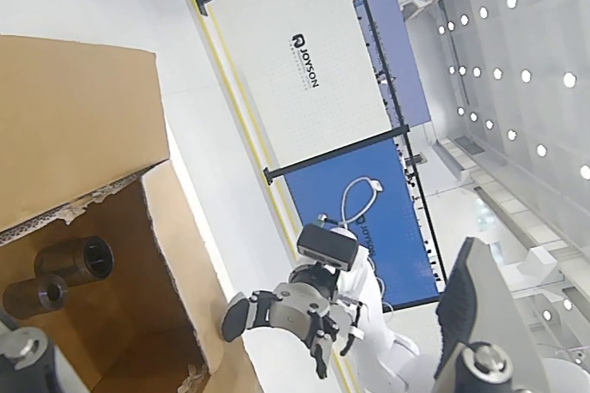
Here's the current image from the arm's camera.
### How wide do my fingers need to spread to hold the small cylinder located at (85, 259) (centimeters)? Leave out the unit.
5.1

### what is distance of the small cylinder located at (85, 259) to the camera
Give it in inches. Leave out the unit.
17.0

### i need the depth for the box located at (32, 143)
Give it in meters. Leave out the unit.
0.277

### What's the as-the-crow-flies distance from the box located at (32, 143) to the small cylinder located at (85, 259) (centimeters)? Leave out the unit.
18.2

